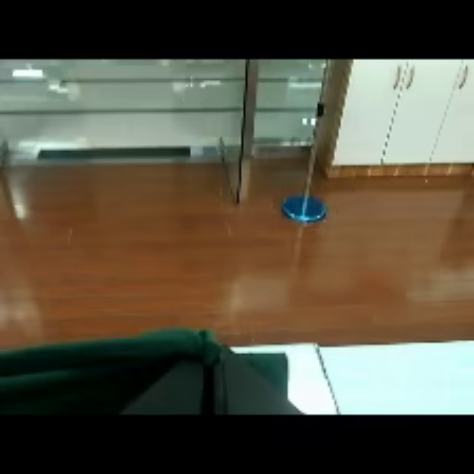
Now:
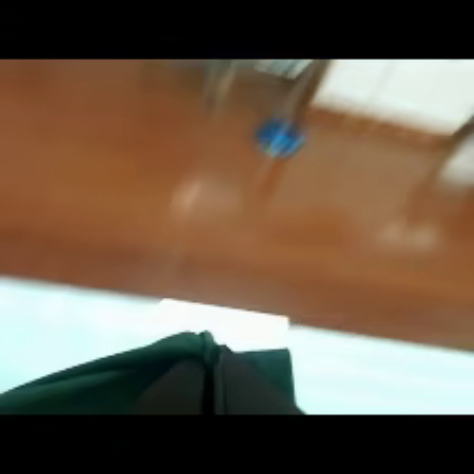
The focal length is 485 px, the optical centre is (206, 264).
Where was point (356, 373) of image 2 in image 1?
[408, 369]
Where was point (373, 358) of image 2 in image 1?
[422, 354]
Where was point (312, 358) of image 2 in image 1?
[361, 363]
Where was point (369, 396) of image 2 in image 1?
[426, 387]
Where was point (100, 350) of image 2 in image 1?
hidden
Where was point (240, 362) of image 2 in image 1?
on the gripper
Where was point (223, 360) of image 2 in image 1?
on the gripper
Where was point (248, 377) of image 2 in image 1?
on the gripper
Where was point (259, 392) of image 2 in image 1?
on the gripper
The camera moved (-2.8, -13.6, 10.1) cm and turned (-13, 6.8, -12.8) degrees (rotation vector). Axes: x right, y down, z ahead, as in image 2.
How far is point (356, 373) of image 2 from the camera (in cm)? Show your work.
In image 1: (408, 369)
Lens distortion: small
With the camera's turn undone = (408, 369) rotated by (13, -6.8, 12.8) degrees = (324, 289)
Shift in y = 289 - 373 = -84 px
Pixels from centre = 289 - 264 = 25 px
Depth = (focal length · move down - pixels from centre · move ahead) / shift = (485 · (-13.6) - 25 · 10.1) / (-84) = (-6596 - 252.5) / (-84) = -6848.5 / (-84) = 81.5 cm
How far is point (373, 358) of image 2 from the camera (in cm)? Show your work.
In image 1: (422, 354)
Lens distortion: small
With the camera's turn undone = (422, 354) rotated by (13, -6.8, 12.8) degrees = (341, 279)
Shift in y = 279 - 358 = -79 px
Pixels from centre = 279 - 264 = 15 px
Depth = (focal length · move down - pixels from centre · move ahead) / shift = (485 · (-13.6) - 15 · 10.1) / (-79) = (-6596 - 151.5) / (-79) = -6747.5 / (-79) = 85.4 cm
